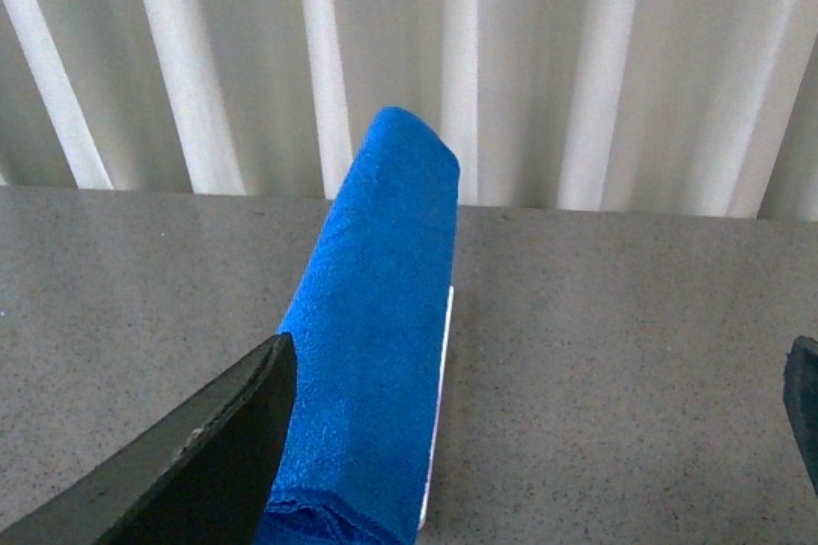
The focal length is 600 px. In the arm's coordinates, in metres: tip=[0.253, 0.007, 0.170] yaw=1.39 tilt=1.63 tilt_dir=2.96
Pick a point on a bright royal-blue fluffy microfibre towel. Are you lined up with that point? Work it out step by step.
Bright royal-blue fluffy microfibre towel: at (375, 360)
Going straight down, the gripper lands: below the picture
Gap right in the picture: about -0.054 m
Gap up in the picture: about 0.147 m
Picture right, in the arm's axes = (cos(yaw), sin(yaw)) = (cos(1.39), sin(1.39)) = (0.180, 0.984)
Picture up, in the arm's axes = (-sin(yaw), cos(yaw)) = (-0.984, 0.180)
Move = gap right * picture right + gap up * picture up = -0.054 * (0.180, 0.984) + 0.147 * (-0.984, 0.180) = (-0.154, -0.027) m
New position = tip + move = (0.253, 0.007) + (-0.154, -0.027) = (0.099, -0.020) m
Distance to move = sqrt((-0.154)^2 + (-0.027)^2) = 0.156 m
Lined up (within 0.02 m)? 0.156 >= 0.02, so no
